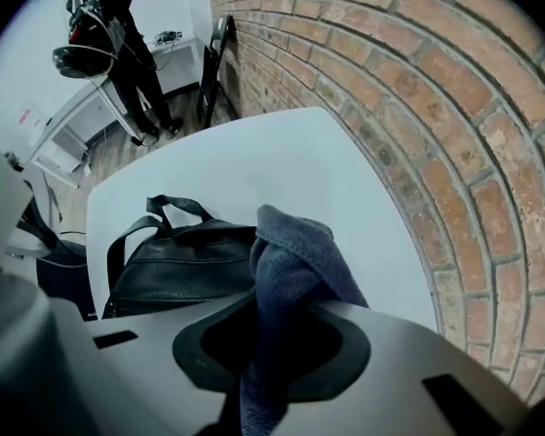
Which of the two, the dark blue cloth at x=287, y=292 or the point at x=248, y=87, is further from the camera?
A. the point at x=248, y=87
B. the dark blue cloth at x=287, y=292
A
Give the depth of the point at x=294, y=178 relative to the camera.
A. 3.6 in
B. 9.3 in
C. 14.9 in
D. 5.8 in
B
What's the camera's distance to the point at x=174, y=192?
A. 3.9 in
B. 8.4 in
B
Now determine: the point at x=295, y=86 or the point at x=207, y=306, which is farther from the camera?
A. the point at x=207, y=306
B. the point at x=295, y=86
B
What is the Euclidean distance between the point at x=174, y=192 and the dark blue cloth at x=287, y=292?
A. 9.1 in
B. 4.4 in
A
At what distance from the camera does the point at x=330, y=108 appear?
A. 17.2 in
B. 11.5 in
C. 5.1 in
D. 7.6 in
B
